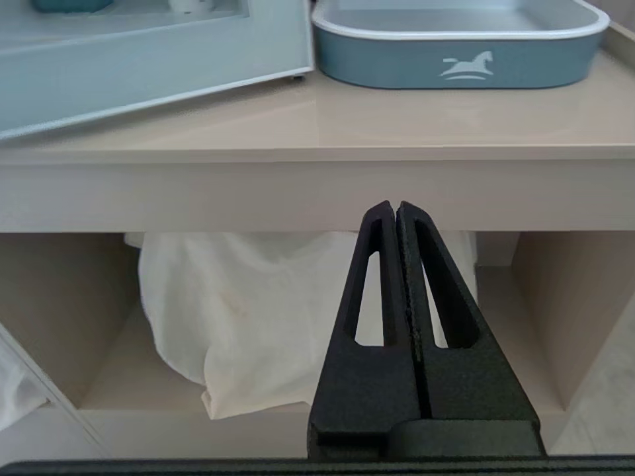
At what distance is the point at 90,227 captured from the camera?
0.47m

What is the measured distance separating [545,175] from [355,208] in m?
0.18

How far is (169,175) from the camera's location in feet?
1.35

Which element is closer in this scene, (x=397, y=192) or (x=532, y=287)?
(x=397, y=192)

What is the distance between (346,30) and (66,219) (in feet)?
1.17

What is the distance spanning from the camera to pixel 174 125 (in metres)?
0.43

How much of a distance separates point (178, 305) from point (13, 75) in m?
0.39

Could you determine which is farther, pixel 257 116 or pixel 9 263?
pixel 9 263

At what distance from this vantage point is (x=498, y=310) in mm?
826

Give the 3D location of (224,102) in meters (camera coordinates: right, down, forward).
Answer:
(-0.098, -0.144, 0.461)

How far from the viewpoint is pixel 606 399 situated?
1070 millimetres

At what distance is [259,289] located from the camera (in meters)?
0.65

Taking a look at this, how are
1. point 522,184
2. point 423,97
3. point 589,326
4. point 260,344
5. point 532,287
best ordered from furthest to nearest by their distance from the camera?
point 532,287
point 260,344
point 589,326
point 423,97
point 522,184

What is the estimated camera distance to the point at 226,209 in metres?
0.44

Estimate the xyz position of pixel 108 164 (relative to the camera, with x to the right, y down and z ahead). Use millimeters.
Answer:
(-192, -67, 409)

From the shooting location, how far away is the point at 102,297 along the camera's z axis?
82.3cm

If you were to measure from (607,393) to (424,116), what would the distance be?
43.60 inches
